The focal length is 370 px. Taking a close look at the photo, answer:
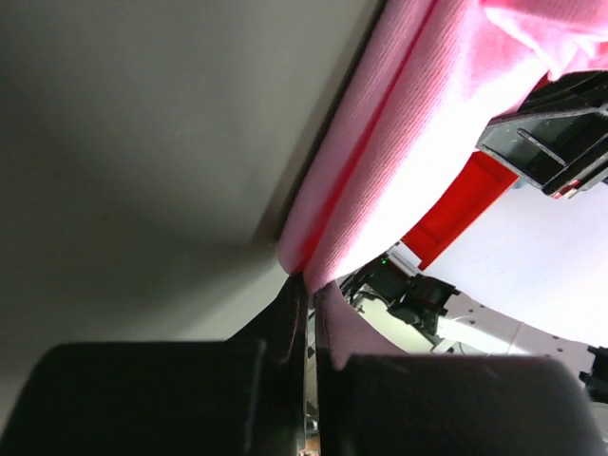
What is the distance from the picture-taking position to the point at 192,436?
0.03 metres

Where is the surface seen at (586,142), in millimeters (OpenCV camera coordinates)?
(195, -61, 258)

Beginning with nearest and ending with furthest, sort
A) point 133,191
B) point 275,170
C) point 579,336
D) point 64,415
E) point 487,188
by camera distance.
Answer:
point 64,415 → point 133,191 → point 275,170 → point 487,188 → point 579,336

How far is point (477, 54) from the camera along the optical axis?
8.9 cm

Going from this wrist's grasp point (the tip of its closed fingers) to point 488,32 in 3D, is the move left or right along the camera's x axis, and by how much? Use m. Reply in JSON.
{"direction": "right", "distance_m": 0.042}

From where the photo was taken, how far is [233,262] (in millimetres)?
112

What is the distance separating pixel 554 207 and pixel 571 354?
0.34m

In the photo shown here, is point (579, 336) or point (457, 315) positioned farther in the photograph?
point (579, 336)

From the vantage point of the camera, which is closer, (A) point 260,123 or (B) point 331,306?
(A) point 260,123

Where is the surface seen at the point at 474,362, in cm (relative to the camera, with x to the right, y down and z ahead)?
(1.5, 1.2, 3.3)

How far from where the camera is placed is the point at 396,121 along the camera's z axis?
88mm

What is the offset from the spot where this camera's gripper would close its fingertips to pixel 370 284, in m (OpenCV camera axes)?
(0.106, 0.077, 0.489)

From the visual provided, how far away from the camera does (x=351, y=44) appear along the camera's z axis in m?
0.08

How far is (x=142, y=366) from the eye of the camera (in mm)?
33

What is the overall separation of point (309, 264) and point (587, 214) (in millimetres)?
774

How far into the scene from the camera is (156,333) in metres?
0.10

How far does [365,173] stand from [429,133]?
0.74 inches

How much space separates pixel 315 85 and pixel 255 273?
0.08 metres

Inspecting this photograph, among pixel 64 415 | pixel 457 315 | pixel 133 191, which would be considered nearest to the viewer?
pixel 64 415

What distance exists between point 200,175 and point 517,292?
937 millimetres

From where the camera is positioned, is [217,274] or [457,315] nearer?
[217,274]

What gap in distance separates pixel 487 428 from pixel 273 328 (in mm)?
61

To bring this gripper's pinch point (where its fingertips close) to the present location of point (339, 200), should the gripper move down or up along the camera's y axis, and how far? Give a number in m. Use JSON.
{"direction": "up", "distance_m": 0.027}

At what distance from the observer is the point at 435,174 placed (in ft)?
0.37

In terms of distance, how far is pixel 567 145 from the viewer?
0.875 ft

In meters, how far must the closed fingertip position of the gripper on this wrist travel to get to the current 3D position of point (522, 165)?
0.22

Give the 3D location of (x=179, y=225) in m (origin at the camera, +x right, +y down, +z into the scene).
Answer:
(-0.025, -0.001, 0.072)
